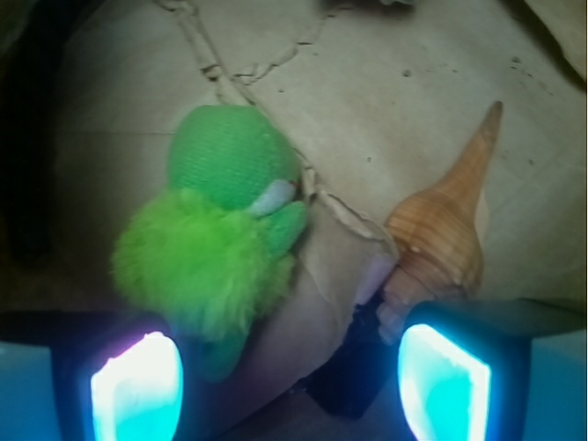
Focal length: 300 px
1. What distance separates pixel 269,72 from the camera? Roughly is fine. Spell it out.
ninety-eight millimetres
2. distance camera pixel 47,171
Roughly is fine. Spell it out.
one hundred eight millimetres
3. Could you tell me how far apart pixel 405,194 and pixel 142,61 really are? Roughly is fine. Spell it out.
one hundred two millimetres
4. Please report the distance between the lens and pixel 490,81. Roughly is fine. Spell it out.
eighty-three millimetres
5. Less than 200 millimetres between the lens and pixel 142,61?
yes
